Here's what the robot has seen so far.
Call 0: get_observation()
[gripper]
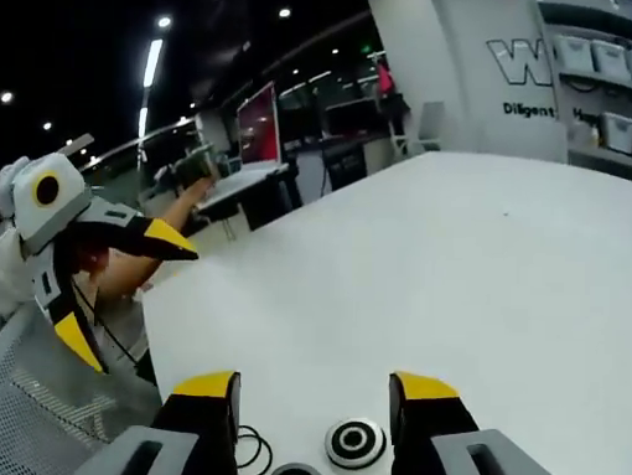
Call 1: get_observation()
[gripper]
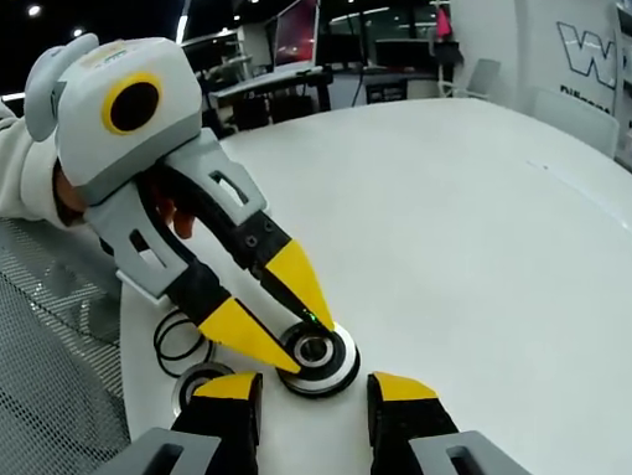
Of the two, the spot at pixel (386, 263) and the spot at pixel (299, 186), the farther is the spot at pixel (299, 186).
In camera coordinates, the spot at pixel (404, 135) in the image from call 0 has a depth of 8 feet.
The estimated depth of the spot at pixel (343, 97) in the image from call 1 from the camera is 6 feet.
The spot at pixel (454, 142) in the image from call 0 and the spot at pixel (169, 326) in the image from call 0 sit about 8 feet from each other.
